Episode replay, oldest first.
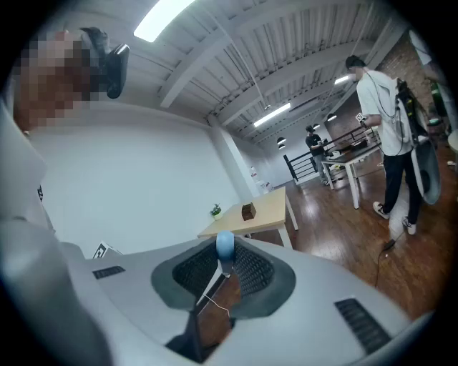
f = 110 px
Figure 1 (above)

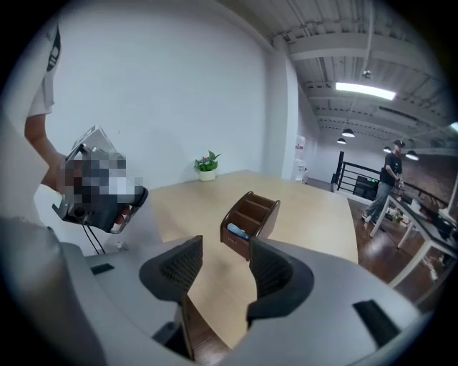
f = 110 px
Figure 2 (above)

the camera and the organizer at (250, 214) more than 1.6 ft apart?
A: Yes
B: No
B
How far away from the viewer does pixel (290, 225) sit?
1 ft
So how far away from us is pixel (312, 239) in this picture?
1 ft
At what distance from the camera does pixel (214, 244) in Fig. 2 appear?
1 ft
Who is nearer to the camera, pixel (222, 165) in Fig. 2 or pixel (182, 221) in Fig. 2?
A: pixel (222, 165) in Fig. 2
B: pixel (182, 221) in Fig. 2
B
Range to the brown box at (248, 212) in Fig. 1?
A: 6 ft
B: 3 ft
B
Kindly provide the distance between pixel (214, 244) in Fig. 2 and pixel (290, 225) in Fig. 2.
1 ft
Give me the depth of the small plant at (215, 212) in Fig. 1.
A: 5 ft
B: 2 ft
A
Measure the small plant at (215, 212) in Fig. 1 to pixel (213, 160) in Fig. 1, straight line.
3 ft
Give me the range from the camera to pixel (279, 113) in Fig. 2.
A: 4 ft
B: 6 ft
A
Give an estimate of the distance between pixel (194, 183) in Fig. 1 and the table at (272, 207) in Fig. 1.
3 ft
